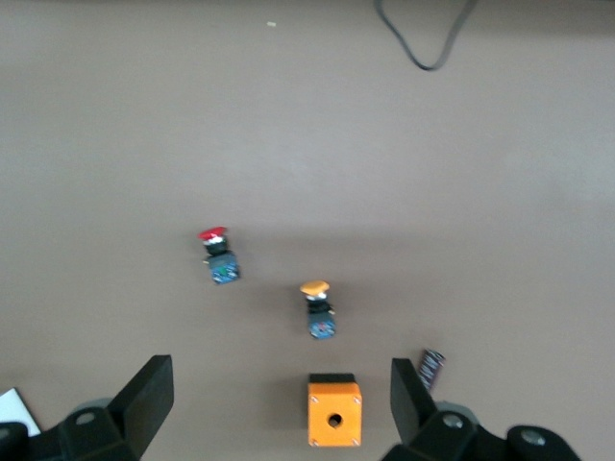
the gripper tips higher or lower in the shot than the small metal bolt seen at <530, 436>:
higher
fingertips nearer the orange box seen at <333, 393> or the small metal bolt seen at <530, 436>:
the small metal bolt
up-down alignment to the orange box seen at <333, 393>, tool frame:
down by 0.208 m
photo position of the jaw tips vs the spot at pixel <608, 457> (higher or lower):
higher
